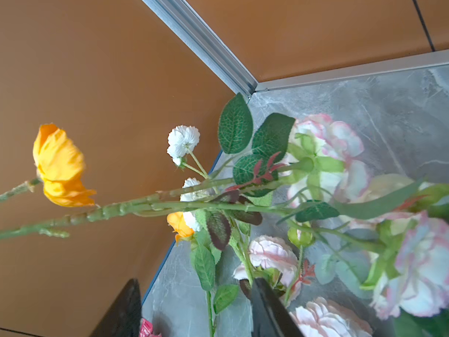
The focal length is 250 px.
Q1. Assuming the flower stem located at (207, 291) and the pink bloom located at (338, 334) were identical in real size, which would cover fewer pixels, the flower stem located at (207, 291) or the pink bloom located at (338, 334)?
A1. The flower stem

Q2. If the pink bloom located at (338, 334) and the flower stem located at (207, 291) were slid sideways until both sat on one line of sight from the camera, which would block the view of the other, the pink bloom located at (338, 334) or the flower stem located at (207, 291)?
A2. The pink bloom

Q3. To crop the flower stem located at (207, 291) out of this picture while leaving the pink bloom located at (338, 334) in, which edge, right or left, should the crop come from?
A3. Left

Q4. Which half, top or bottom, does the pink bloom located at (338, 334) occupy after the frame is given a three-quarter turn anticlockwise?
A4. Bottom

